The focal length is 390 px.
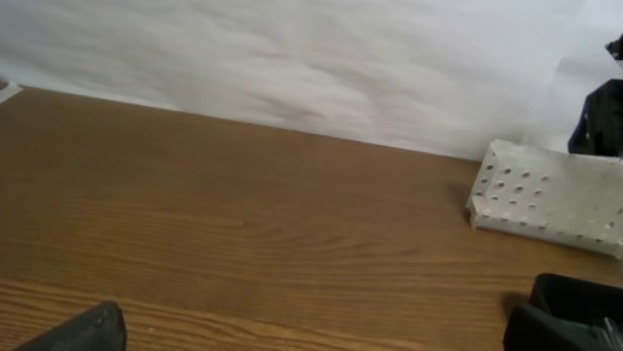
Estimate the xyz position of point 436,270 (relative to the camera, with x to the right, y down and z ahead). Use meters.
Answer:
(0.126, 0.095, 0.388)

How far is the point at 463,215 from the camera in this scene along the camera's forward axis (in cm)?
48.6

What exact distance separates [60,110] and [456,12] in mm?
584

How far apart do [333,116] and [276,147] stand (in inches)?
4.20

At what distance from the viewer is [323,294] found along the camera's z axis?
1.112 ft

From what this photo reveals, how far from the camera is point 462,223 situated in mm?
469

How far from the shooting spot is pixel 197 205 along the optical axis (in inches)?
16.78

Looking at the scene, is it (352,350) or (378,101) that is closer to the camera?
(352,350)

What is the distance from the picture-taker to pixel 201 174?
48.4 cm

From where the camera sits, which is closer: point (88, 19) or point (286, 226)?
point (286, 226)

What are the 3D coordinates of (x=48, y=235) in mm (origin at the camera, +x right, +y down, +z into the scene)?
(-240, 55, 354)

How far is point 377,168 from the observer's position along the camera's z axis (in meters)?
0.564

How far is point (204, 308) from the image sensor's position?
1.011 feet

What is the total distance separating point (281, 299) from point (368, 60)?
0.380 metres

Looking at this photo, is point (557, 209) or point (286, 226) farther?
point (557, 209)

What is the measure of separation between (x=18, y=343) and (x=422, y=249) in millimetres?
354

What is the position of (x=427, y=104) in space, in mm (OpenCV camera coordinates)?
(177, -108, 596)

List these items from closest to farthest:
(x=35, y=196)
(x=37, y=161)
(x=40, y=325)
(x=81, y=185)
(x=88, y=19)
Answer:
(x=40, y=325) < (x=35, y=196) < (x=81, y=185) < (x=37, y=161) < (x=88, y=19)

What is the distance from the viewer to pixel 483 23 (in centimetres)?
53.7

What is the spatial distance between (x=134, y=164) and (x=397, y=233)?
12.85 inches

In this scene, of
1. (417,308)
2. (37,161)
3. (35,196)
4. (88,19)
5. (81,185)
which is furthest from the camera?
(88,19)

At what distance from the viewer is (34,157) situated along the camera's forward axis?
463 millimetres

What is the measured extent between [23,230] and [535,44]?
2.143 feet
